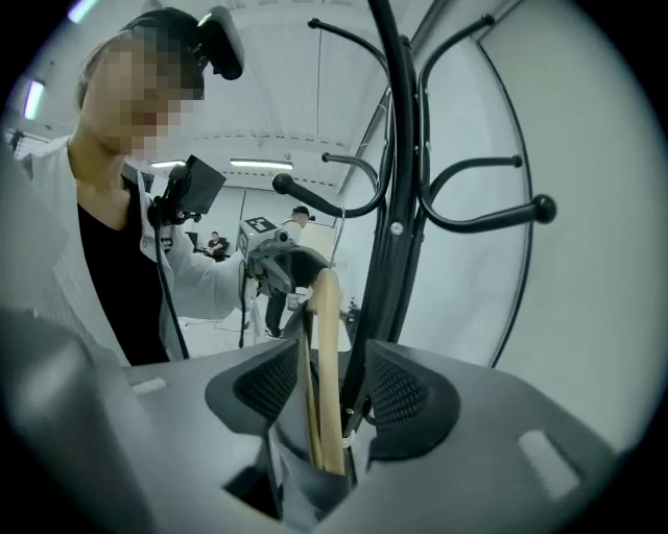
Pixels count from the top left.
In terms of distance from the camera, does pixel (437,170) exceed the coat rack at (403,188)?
yes
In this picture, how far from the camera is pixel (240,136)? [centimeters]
200.5 cm
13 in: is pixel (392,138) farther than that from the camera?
no
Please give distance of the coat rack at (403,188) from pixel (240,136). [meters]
3.236 m
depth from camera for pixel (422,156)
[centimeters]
13.5 cm
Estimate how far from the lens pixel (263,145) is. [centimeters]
210.2 cm
